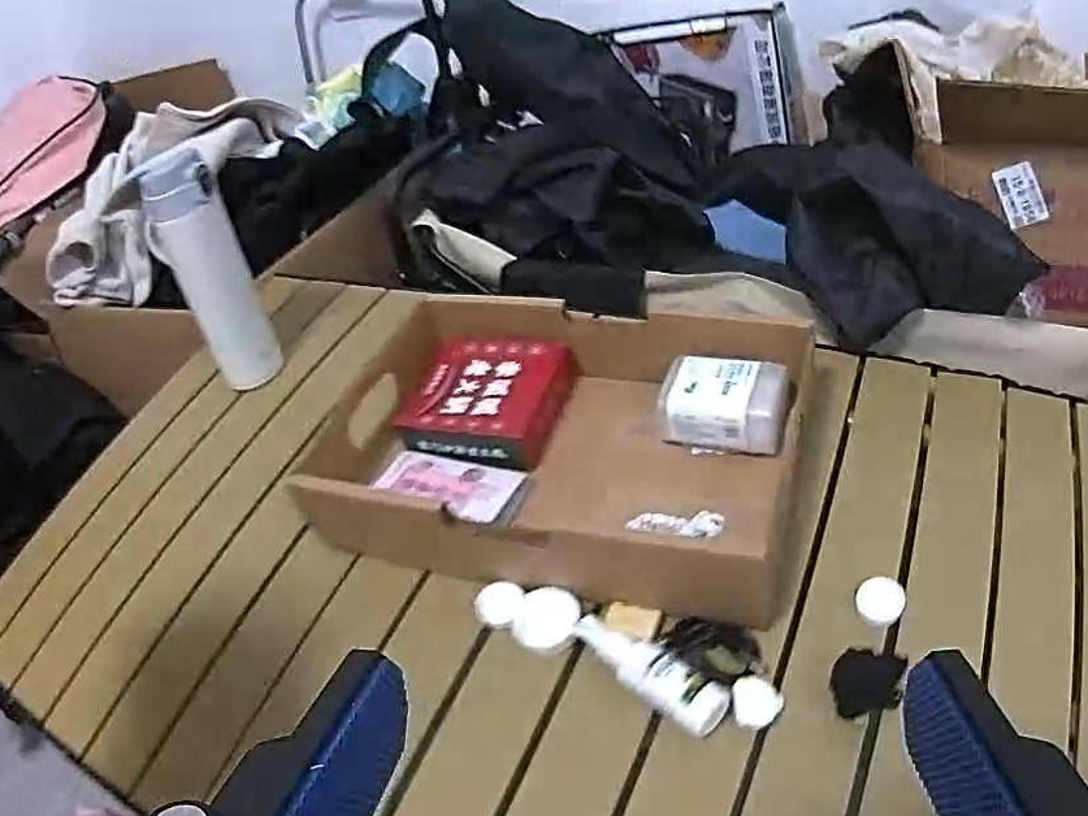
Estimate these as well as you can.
Suppose a robot must pull the white wipes pack, not push it, so it ends up further off-centre in the image. Which side of the white wipes pack should the gripper hold, right or left? -> right
Does a tool sliding straight from the white bottle located at (215, 281) to the white wipes pack move toward the image's right edge? -> yes
Sweeping across the picture rightward, which of the white tube or the white bottle located at (215, 281) gets touched last? -> the white tube
